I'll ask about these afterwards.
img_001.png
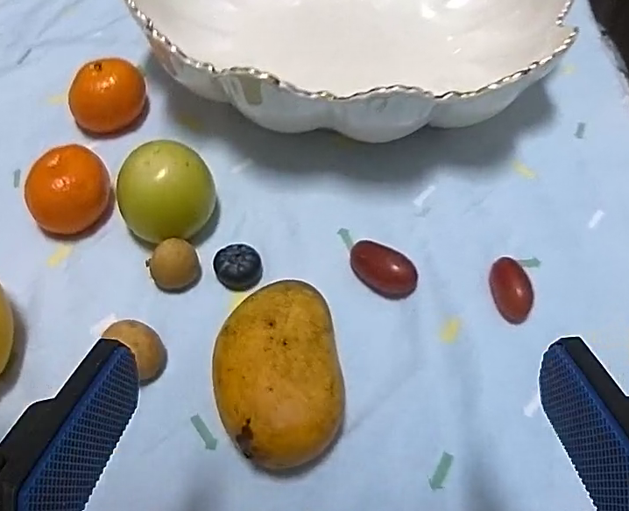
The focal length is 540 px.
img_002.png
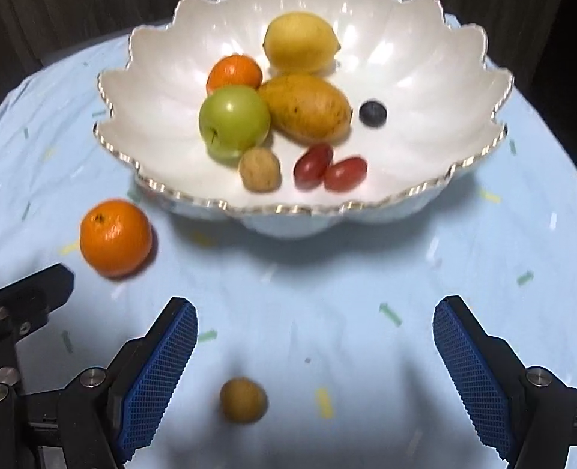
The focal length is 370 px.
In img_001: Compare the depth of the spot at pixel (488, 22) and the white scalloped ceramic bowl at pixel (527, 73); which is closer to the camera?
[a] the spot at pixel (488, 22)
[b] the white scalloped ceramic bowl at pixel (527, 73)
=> b
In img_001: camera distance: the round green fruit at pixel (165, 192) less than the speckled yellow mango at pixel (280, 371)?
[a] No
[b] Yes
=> a
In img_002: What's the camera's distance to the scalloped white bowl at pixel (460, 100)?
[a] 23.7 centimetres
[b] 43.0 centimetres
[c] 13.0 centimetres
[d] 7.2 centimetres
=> a
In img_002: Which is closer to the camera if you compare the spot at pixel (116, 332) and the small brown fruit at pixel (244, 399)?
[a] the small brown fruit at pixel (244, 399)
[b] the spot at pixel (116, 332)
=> a
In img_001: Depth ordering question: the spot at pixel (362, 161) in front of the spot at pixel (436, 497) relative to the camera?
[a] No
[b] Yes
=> a
